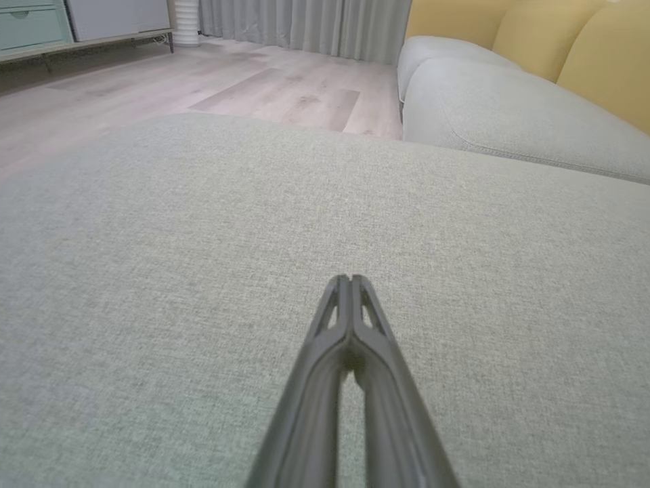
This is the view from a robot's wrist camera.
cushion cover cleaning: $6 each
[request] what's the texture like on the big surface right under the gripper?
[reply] fine woven fabric
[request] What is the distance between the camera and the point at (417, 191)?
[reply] Maybe 27.7 centimetres.
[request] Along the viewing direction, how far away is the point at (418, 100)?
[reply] That's 106.7 centimetres.
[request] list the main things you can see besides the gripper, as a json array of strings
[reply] ["grey upholstered surface", "sofa", "yellow cushions", "cabinet", "curtain", "wood-look floor", "white ribbed object"]
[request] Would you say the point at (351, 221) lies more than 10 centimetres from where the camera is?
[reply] yep
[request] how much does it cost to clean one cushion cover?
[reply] it costs $6 per cushion cover.
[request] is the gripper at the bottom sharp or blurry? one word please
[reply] blurry
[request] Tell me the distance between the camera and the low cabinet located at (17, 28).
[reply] Roughly 148.1 centimetres.
